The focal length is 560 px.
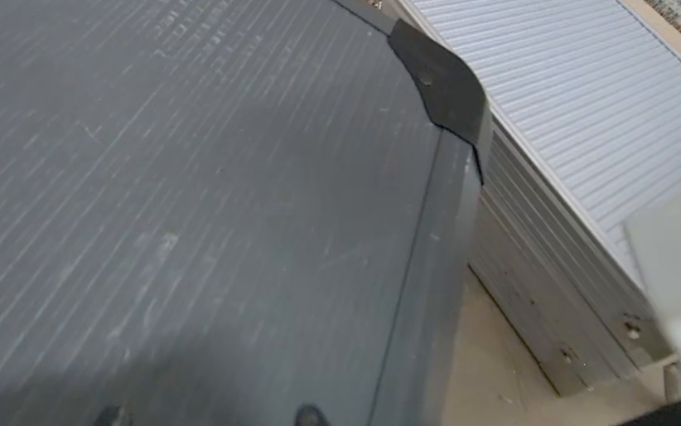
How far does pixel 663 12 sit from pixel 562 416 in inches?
19.68

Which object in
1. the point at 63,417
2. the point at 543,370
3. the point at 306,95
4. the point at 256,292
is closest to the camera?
the point at 63,417

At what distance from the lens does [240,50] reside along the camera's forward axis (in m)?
0.17

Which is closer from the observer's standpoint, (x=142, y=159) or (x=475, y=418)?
(x=142, y=159)

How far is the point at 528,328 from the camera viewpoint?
29.4cm

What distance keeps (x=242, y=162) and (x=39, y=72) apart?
5.8 centimetres

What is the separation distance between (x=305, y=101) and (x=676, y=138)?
23.5 cm

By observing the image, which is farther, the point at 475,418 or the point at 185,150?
the point at 475,418

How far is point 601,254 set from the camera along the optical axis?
0.857 ft

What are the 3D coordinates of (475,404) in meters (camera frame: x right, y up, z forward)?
(0.051, -0.072, 0.264)

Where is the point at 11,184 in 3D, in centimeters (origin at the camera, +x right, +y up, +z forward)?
(-7.2, 0.5, 11.1)

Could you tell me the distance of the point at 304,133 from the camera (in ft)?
0.54

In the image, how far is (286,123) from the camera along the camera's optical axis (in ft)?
0.54

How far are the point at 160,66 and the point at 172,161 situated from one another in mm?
33

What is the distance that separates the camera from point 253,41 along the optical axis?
176mm

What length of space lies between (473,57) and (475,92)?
0.07 meters

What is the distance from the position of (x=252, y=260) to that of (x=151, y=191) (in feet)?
0.09

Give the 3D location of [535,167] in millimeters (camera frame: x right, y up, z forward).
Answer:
(81, 21, 266)

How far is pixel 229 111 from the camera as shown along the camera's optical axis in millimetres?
155

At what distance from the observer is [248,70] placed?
0.17 metres

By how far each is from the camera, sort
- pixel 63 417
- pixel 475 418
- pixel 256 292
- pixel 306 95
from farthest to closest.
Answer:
1. pixel 475 418
2. pixel 306 95
3. pixel 256 292
4. pixel 63 417

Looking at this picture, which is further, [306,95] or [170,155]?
[306,95]

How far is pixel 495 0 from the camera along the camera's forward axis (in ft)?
1.05
